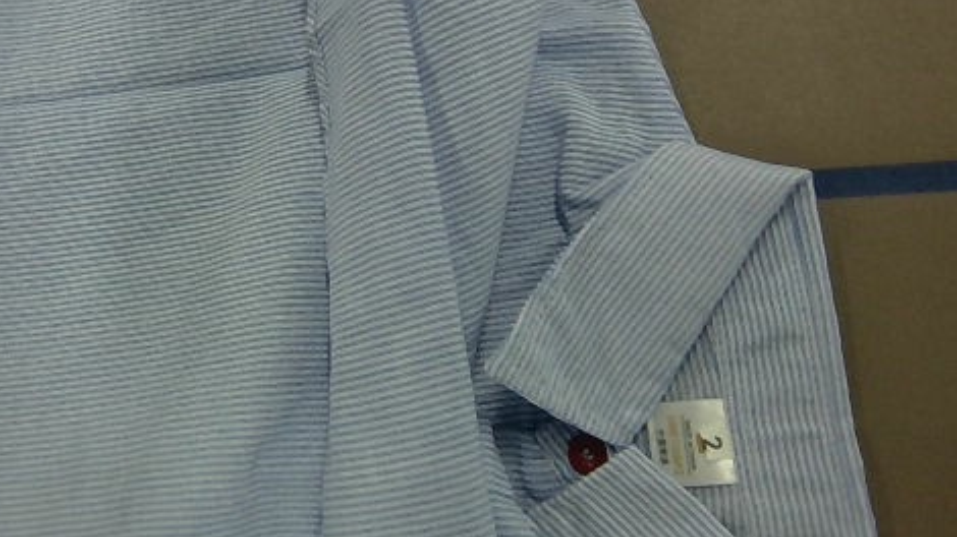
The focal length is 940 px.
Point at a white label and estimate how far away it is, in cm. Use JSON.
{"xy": [691, 446], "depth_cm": 29.2}
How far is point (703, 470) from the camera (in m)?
0.289
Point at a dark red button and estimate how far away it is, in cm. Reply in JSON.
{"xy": [587, 452], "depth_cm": 29.5}
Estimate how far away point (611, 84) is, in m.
0.323
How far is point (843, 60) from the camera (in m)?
0.309
